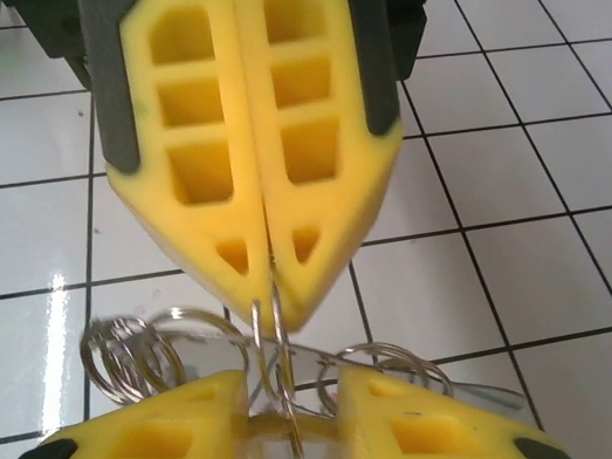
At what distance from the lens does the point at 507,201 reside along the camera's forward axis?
0.41m

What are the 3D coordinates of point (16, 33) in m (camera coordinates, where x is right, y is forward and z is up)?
(-0.297, 0.454, 0.201)

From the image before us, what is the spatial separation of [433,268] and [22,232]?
327mm

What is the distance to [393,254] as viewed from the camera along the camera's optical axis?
0.37 m

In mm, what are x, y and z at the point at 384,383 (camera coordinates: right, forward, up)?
(14, 82, -27)

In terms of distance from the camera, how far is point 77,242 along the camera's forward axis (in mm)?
354

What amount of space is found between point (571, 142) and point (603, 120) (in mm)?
50

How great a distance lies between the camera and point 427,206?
0.40m

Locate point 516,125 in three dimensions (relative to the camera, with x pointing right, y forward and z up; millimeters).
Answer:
(201, 449, 99)

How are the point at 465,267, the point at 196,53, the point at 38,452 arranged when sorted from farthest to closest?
the point at 465,267, the point at 196,53, the point at 38,452

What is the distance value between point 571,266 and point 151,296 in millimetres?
333

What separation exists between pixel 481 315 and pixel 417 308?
0.05 metres

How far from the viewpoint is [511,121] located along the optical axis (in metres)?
0.45

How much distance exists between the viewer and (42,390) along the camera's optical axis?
0.30 meters

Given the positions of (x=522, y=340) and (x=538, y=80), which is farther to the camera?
(x=538, y=80)

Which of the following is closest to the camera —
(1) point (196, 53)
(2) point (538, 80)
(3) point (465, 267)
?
(1) point (196, 53)

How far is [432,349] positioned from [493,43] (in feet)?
1.14

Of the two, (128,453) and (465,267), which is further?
(465,267)

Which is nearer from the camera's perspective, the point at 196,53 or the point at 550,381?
the point at 196,53

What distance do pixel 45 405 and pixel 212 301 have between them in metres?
0.13

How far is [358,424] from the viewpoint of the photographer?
0.232ft

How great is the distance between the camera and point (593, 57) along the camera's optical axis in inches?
19.77

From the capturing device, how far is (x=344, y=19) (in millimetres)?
79
